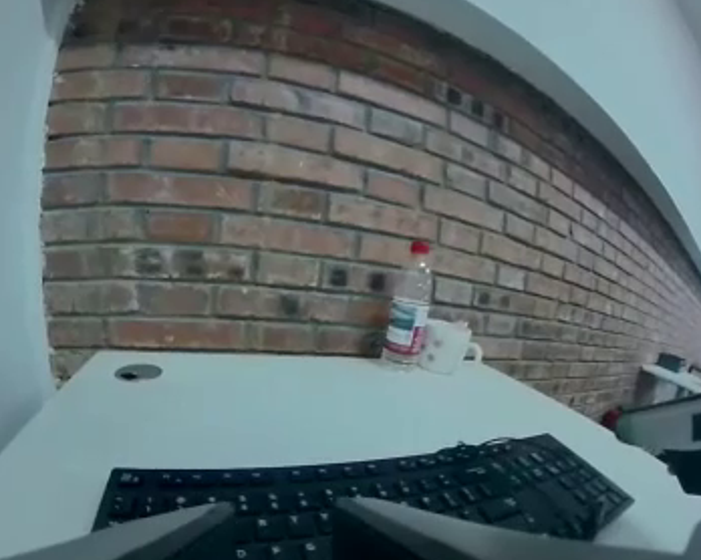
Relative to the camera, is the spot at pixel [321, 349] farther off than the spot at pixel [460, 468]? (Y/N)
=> Y.
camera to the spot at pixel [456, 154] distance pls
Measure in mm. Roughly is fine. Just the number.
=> 644
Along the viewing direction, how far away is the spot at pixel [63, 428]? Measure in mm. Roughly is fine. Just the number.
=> 183
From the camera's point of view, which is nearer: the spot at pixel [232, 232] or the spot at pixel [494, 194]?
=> spot at pixel [232, 232]
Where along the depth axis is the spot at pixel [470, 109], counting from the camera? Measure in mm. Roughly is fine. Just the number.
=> 655
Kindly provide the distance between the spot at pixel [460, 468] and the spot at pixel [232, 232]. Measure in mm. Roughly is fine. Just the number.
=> 440
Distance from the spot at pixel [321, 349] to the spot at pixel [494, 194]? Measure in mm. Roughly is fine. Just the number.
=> 515
